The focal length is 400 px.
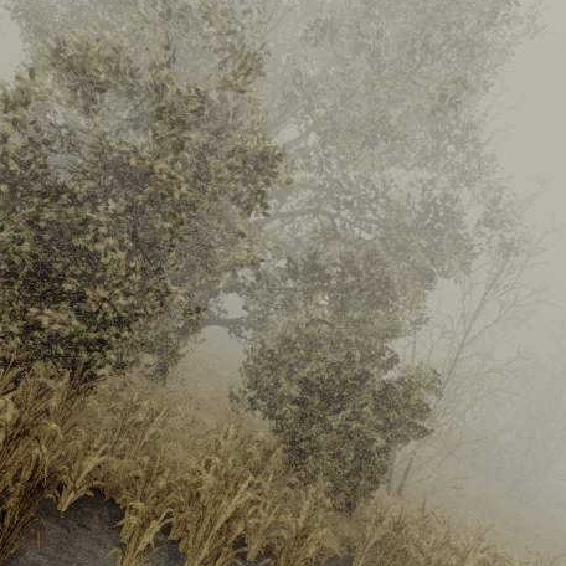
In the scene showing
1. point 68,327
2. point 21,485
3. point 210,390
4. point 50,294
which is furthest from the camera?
point 210,390

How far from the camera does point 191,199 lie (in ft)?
17.7

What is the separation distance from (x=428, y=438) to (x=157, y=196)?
1153cm

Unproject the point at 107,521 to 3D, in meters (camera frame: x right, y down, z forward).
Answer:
(-2.68, 3.64, 5.86)

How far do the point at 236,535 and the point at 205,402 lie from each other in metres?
7.07

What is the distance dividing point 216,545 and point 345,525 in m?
4.47

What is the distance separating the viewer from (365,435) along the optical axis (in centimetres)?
829

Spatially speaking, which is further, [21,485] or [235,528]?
[235,528]

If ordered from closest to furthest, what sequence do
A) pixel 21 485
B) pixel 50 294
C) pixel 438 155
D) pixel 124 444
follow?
pixel 21 485, pixel 50 294, pixel 124 444, pixel 438 155

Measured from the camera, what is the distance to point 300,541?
5854 millimetres

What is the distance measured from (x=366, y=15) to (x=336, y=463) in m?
10.6

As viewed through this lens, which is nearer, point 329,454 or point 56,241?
point 56,241

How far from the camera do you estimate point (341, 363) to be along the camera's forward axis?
8.53 m

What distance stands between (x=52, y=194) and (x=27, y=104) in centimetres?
119

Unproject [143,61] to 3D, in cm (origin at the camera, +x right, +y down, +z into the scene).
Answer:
(-182, -288, 516)

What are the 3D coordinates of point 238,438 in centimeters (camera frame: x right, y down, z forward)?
(-85, 298, 748)

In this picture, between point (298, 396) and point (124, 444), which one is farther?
point (298, 396)

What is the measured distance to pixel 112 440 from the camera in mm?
7389

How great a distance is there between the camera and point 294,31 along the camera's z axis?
14598mm

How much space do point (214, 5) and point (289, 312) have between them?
7.17 meters

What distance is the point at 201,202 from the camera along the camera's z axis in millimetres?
6072

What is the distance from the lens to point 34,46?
9.86 metres

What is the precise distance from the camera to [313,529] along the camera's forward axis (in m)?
5.79
